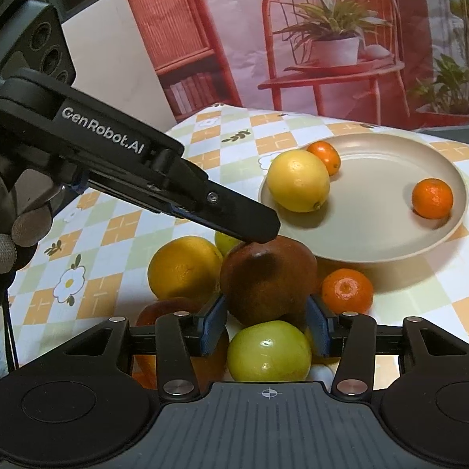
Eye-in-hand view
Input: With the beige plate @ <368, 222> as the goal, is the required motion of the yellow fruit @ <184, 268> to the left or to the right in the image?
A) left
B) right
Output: B)
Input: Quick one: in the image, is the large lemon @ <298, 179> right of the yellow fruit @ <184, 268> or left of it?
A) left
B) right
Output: B)
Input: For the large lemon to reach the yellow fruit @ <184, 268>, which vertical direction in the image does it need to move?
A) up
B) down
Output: B)
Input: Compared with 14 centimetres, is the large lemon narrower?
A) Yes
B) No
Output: A)
